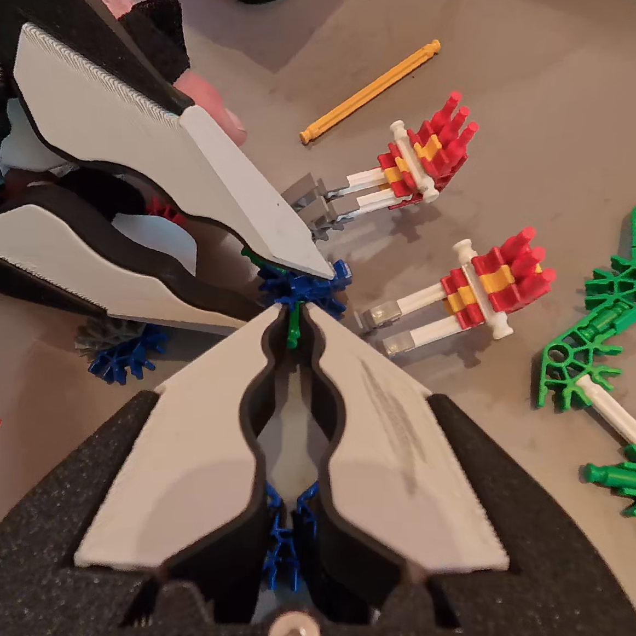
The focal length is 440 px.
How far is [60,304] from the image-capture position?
0.15 m

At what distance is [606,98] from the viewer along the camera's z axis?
215 millimetres

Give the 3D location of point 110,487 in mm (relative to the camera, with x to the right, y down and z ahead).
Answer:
(-35, 29, 70)

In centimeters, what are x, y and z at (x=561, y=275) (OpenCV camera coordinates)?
(9.4, -1.5, 17.8)

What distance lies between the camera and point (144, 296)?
5.74 inches

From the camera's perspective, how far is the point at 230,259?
207 millimetres

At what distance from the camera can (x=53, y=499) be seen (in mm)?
68

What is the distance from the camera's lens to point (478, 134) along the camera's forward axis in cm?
21.7

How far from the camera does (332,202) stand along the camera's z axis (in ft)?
0.56

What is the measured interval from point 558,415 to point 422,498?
10.5cm

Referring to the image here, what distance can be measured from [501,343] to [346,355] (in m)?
0.09

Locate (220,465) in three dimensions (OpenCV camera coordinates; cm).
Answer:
(-1.7, 2.7, 7.6)

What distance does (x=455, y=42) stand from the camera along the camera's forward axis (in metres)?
0.25

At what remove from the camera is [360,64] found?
9.96 inches

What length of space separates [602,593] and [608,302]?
0.12 m
